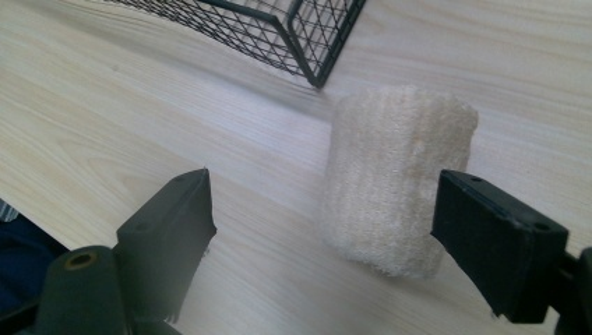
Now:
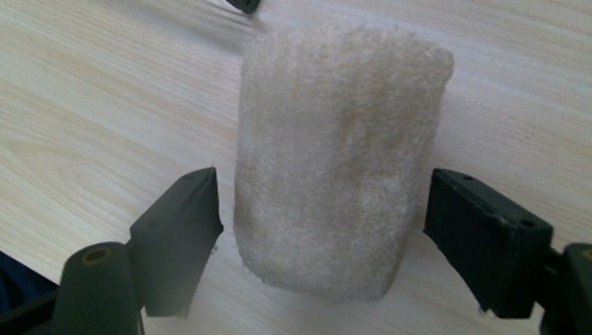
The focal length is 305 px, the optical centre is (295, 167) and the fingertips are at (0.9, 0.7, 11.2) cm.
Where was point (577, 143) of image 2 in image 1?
[568, 176]
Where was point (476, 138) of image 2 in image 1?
[490, 173]
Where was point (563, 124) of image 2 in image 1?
[555, 163]
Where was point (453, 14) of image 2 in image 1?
[462, 89]
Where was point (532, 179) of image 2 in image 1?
[538, 204]
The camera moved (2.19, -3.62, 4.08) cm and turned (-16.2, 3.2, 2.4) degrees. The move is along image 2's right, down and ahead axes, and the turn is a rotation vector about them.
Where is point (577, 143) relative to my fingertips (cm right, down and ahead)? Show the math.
Same point in image 1: (568, 176)
Lens distortion: small
Corrected for the turn = (568, 176) rotated by (16.2, -3.2, -2.4) degrees = (546, 79)
Disparity in y = 79 - 143 = -64 px
Pixels from centre = 79 - 167 = -88 px
Depth = (focal length · move down - pixels from centre · move ahead) / disparity = (305 · (-3.62) - (-88) · 4.08) / (-64) = (-1104.1 - (-359.04)) / (-64) = -745.06 / (-64) = 11.6 cm
Right of the camera = (x - centre x) · depth / focal length = (577 - 295) · 11.6 / 305 = 10.7 cm
Down from the camera = (y - centre y) · depth / focal length = (143 - 167) · 11.6 / 305 = -0.9 cm
From the fingertips = (right, down, depth) - fingertips = (10.7, -0.9, 11.6) - (0.9, 0.7, 11.2) = (9.8, -1.6, 0.4) cm
Between the fingers? no
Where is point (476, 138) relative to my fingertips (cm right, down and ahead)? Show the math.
Same point in image 1: (490, 173)
Lens distortion: small
Corrected for the turn = (490, 173) rotated by (16.2, -3.2, -2.4) degrees = (472, 78)
Disparity in y = 78 - 138 = -60 px
Pixels from centre = 78 - 167 = -89 px
Depth = (focal length · move down - pixels from centre · move ahead) / disparity = (305 · (-3.62) - (-89) · 4.08) / (-60) = (-1104.1 - (-363.12)) / (-60) = -740.98 / (-60) = 12.3 cm
Right of the camera = (x - centre x) · depth / focal length = (476 - 295) · 12.3 / 305 = 7.3 cm
Down from the camera = (y - centre y) · depth / focal length = (138 - 167) · 12.3 / 305 = -1.2 cm
From the fingertips = (right, down, depth) - fingertips = (7.3, -1.2, 12.3) - (0.9, 0.7, 11.2) = (6.4, -1.9, 1.1) cm
Between the fingers? no
